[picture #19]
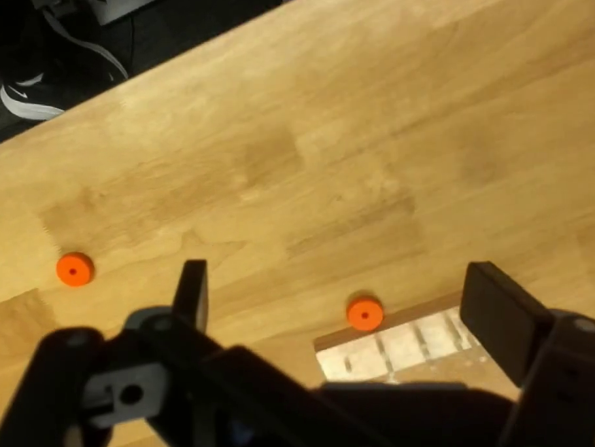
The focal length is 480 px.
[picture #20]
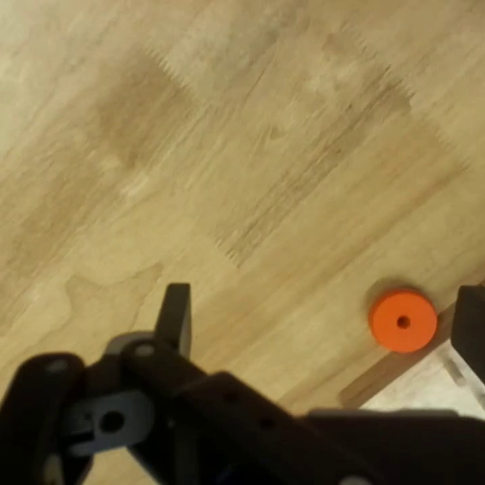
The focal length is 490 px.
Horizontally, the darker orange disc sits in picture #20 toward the right.
